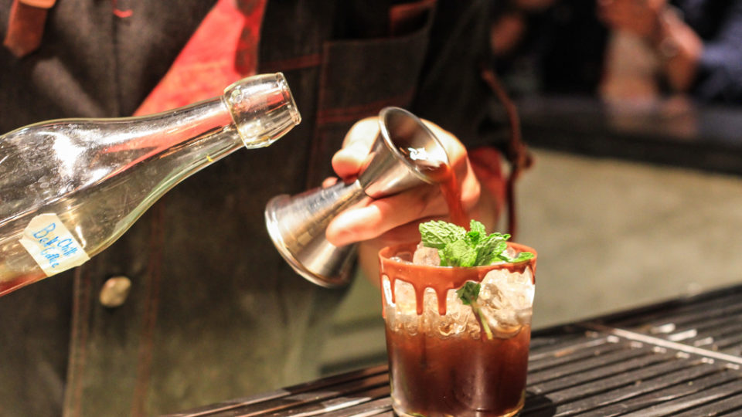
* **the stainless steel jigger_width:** 4.1 centimeters
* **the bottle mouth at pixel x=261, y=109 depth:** 55.4 centimeters
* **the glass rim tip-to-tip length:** 8.1 centimeters
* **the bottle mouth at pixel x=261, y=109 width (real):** 3.5 centimeters
